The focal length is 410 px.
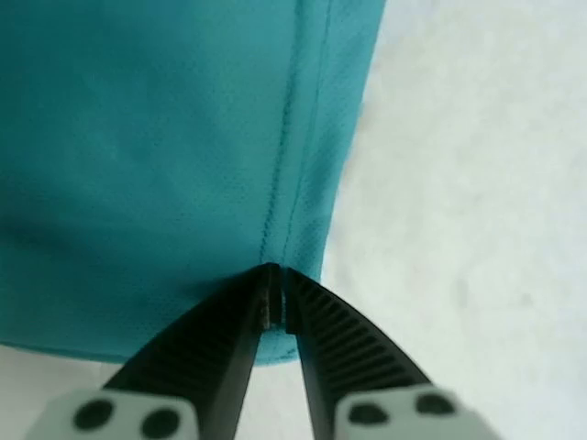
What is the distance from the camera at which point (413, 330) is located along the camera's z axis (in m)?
0.138

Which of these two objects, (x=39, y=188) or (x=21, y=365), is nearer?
(x=39, y=188)

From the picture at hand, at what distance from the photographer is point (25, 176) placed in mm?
117

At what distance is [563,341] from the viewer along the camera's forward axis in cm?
13.8

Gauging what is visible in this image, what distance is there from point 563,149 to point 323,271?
0.077 m

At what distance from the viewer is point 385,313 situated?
0.446 ft

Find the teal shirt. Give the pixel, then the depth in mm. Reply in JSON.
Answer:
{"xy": [157, 156], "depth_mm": 119}

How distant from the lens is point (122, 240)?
127mm

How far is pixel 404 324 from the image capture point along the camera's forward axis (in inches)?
5.40

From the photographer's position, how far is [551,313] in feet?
0.439

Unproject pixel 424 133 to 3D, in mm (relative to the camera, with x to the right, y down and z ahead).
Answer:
(34, -24, 115)

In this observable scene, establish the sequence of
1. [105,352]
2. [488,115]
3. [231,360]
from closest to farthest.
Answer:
[231,360] < [488,115] < [105,352]

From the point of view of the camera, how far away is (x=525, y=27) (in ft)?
0.346

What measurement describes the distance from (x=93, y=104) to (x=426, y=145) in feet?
0.304

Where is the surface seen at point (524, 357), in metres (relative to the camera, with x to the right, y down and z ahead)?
(0.075, 0.046, 0.140)

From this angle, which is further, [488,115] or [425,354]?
[425,354]
